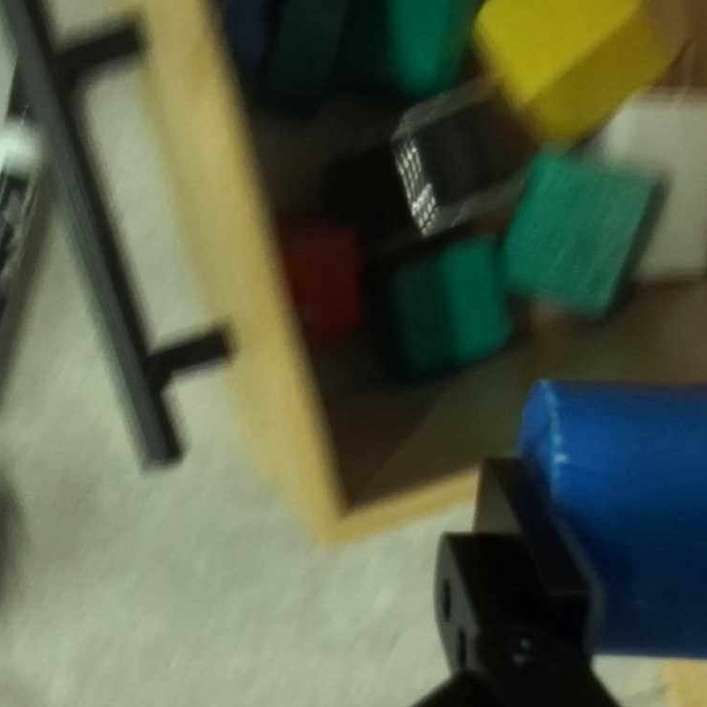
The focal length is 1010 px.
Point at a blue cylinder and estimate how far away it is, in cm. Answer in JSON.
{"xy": [691, 482], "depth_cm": 13.8}
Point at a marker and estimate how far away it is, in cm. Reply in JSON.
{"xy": [9, 198], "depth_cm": 31.3}
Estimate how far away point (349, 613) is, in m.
0.38
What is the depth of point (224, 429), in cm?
35.7
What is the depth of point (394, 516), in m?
0.21
